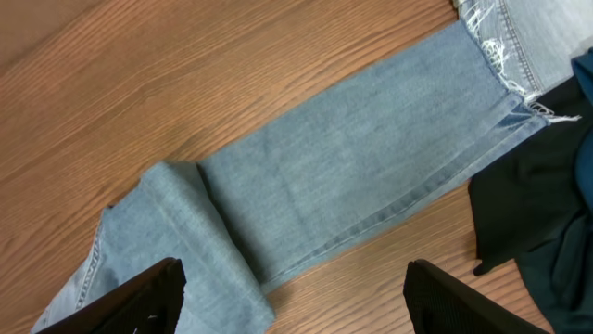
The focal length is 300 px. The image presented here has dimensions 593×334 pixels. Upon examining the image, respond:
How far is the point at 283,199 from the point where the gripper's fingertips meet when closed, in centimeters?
29.9

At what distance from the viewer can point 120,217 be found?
42.6cm

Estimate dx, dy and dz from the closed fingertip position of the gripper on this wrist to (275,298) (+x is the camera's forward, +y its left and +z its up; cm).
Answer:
(29.7, 2.3, -13.8)

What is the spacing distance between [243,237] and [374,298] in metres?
0.184

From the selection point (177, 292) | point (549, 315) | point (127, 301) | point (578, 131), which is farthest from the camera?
point (549, 315)

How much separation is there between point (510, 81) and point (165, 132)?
0.445 meters

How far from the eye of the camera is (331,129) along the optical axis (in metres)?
0.386

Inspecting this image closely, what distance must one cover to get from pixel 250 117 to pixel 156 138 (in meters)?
0.144

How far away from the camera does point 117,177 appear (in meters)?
0.439

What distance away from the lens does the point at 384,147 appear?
0.374 meters

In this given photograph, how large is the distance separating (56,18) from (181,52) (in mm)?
205

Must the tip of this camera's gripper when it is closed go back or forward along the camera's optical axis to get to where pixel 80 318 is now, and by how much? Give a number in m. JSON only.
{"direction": "back", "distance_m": 0.037}

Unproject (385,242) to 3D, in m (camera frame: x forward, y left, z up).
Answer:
(0.370, -0.114, -0.095)

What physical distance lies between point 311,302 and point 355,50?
327mm

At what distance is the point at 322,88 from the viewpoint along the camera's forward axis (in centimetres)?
39.0

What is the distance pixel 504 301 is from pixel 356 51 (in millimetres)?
348

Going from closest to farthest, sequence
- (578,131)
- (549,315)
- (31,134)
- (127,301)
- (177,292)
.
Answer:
(127,301) < (177,292) < (578,131) < (549,315) < (31,134)

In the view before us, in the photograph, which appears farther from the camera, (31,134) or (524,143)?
(31,134)

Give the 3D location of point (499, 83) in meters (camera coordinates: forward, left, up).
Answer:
(0.350, -0.242, 0.097)

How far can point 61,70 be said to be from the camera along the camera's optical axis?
0.462 meters

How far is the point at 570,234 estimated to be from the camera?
31.4 cm

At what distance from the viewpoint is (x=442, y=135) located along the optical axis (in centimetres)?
36.2

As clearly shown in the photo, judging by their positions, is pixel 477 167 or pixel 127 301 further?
pixel 477 167

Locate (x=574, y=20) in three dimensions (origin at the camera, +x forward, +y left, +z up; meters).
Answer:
(0.339, -0.318, 0.164)

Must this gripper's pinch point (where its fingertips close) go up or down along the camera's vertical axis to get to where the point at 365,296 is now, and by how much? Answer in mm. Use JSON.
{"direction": "down", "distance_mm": 127}

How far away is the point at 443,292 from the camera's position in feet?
0.236
